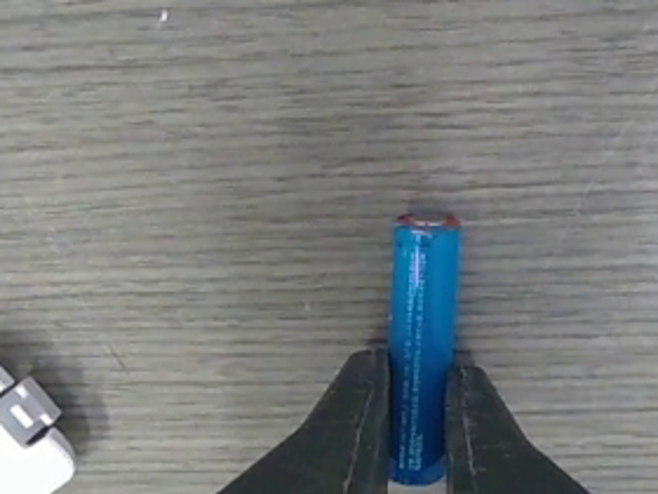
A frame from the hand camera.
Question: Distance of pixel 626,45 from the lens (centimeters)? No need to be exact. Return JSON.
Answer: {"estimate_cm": 13}

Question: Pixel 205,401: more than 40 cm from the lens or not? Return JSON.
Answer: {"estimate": false}

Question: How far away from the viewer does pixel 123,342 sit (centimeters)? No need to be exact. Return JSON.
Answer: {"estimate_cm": 16}

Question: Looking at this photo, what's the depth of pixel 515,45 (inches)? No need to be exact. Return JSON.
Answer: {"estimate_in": 5}

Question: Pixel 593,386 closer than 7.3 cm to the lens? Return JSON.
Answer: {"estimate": false}

